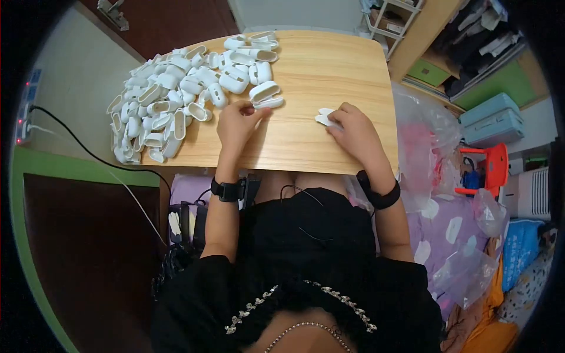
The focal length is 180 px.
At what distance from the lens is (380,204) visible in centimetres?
29.5

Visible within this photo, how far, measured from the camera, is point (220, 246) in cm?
30.9

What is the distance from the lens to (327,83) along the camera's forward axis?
0.364m

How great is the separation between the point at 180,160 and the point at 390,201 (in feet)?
1.529

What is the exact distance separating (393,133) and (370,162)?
0.534ft

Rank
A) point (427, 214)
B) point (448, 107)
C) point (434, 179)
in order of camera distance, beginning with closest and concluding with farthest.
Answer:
1. point (427, 214)
2. point (434, 179)
3. point (448, 107)

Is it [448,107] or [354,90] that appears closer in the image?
[354,90]

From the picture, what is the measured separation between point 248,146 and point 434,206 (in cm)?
65.5

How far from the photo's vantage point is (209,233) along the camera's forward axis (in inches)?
12.45

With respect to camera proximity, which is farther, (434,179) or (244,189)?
(434,179)

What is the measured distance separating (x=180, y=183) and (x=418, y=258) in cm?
89.0

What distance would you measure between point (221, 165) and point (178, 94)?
0.805 ft

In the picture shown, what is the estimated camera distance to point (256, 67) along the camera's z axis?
1.146 feet

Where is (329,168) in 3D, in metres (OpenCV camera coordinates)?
(0.087, -0.028, 0.365)

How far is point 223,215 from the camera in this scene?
12.48 inches

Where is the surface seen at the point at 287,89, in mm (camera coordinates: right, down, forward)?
(1, -209, 372)

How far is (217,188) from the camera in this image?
30.6 centimetres

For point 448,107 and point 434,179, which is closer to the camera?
point 434,179

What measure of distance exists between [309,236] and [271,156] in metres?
0.205

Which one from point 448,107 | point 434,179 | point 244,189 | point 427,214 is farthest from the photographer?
point 448,107

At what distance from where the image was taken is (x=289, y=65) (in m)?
0.373

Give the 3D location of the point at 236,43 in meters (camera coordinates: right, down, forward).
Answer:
(-0.131, -0.361, 0.354)

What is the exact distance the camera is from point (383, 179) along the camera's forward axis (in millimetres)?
265
